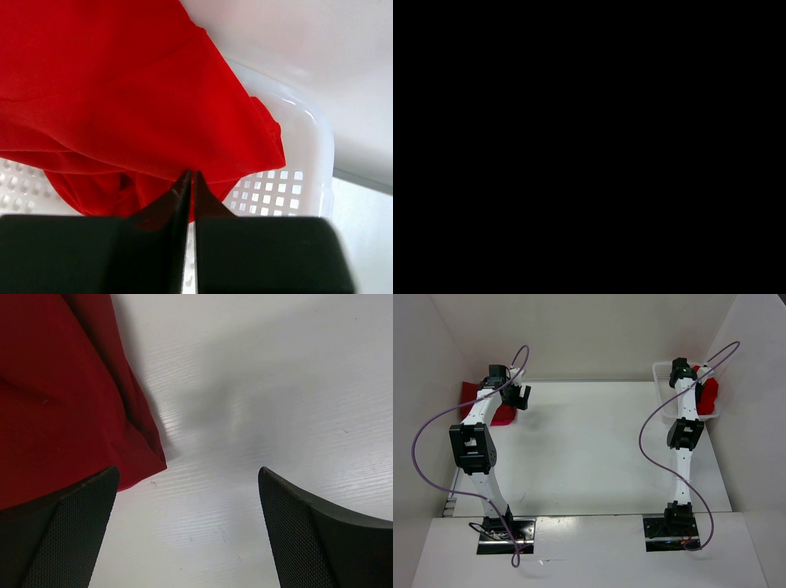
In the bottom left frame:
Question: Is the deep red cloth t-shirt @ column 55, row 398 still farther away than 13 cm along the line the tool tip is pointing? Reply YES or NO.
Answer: NO

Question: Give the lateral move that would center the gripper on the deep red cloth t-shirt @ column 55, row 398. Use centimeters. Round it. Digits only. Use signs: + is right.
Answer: -12

